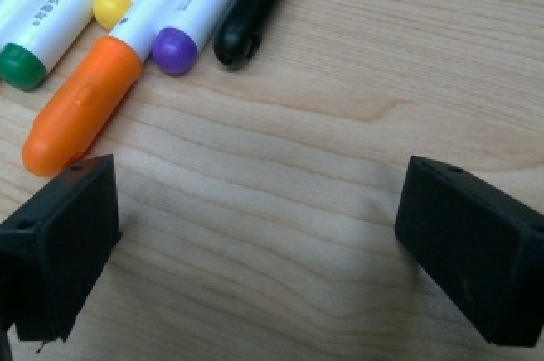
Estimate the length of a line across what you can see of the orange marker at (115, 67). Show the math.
True span ≈ 1.7 cm
Endpoints: (91, 48), (134, 82)
Apparent span = sqrt((134 - 91)^2 + (82 - 48)^2) = 55 px
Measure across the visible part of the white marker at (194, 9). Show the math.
True span ≈ 1.3 cm
Endpoints: (183, 2), (215, 22)
Apparent span = sqrt((215 - 183)^2 + (22 - 2)^2) = 38 px
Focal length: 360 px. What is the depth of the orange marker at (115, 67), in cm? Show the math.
Depth = focal length * true span / apparent span = 360 * 1.7 / 55 = 11.1 cm
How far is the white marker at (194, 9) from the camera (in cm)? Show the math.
Depth = focal length * true span / apparent span = 360 * 1.3 / 38 = 12.3 cm
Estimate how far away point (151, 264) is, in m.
0.099
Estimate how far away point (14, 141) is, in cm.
11.7
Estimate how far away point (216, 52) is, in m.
0.122
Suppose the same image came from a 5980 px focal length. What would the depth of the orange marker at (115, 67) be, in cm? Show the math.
Depth = focal length * true span / apparent span = 5980 * 1.7 / 55 = 184.8 cm
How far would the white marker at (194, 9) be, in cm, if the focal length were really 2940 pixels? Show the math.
Depth = focal length * true span / apparent span = 2940 * 1.3 / 38 = 100.6 cm
